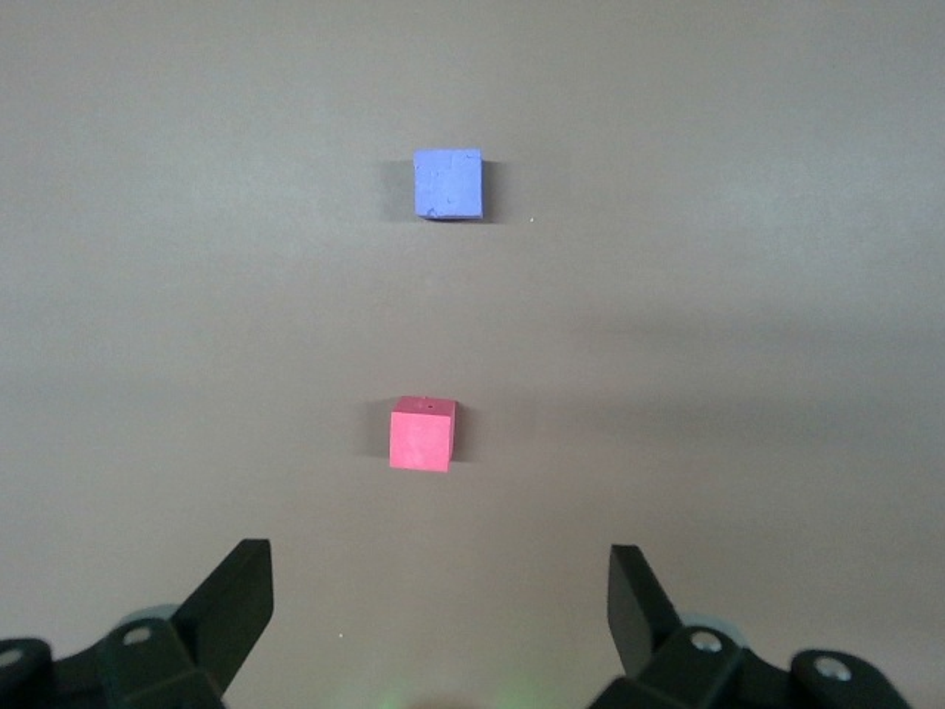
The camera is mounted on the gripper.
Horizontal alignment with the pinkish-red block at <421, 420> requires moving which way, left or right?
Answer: left
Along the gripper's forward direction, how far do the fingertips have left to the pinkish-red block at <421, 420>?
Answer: approx. 40.3 centimeters
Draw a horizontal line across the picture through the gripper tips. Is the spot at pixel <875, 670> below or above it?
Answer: below
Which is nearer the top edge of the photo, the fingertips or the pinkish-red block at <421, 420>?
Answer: the pinkish-red block at <421, 420>
